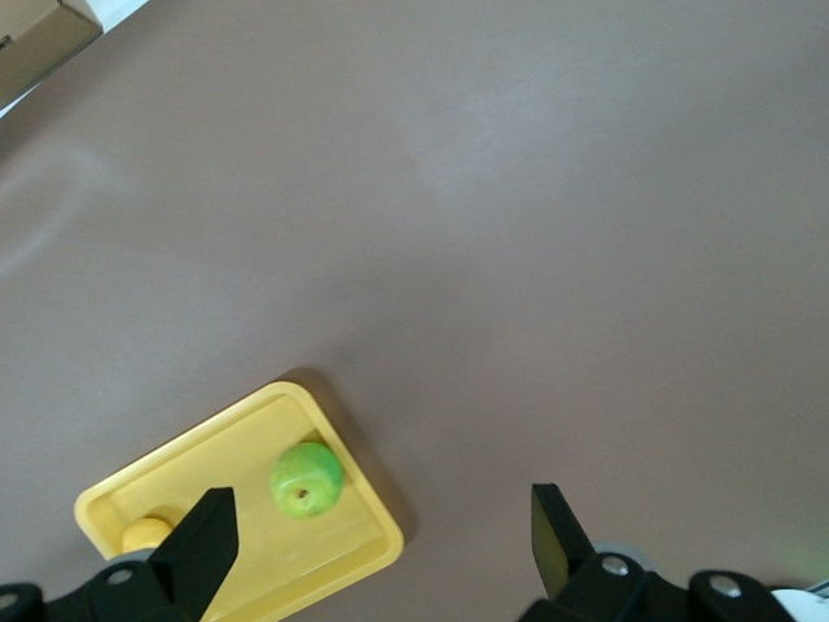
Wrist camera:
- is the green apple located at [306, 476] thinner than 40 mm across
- Nope.
